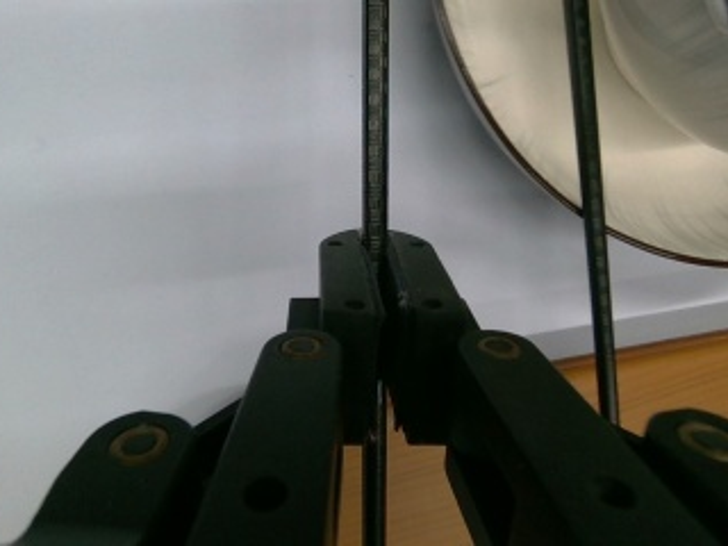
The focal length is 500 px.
> Depth order question: does pixel (292, 374) come after pixel (462, 78) going away from the camera? Return a boolean.
false
> Work out how far pixel (105, 176) is from pixel (619, 39). Report lengths in inches. Tell me briefly.
Between pixel (105, 176) and pixel (619, 39), the distance is 5.6in.
> Report the depth value at pixel (105, 176). Report lengths in inches. Tell me briefly.
From the viewpoint of this photo, pixel (105, 176) is 5.2in away.
> I'd like the distance from the camera to pixel (39, 408). Report lengths in inches. Tell me briefly.
From the viewpoint of this photo, pixel (39, 408) is 5.1in away.
> Given 4.1in, is pixel (246, 214) nearer the camera than that? Return a boolean.
false
